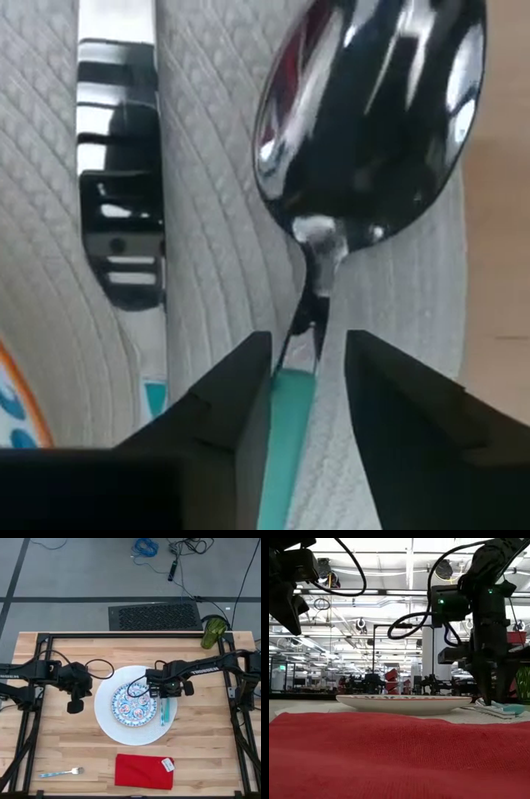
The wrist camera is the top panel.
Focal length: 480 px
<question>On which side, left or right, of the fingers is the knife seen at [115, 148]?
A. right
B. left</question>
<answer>B. left</answer>
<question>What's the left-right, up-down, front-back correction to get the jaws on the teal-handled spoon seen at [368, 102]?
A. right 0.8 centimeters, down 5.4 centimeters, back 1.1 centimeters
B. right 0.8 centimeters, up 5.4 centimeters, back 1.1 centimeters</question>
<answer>B. right 0.8 centimeters, up 5.4 centimeters, back 1.1 centimeters</answer>
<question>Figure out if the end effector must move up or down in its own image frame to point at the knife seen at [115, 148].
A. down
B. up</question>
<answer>B. up</answer>
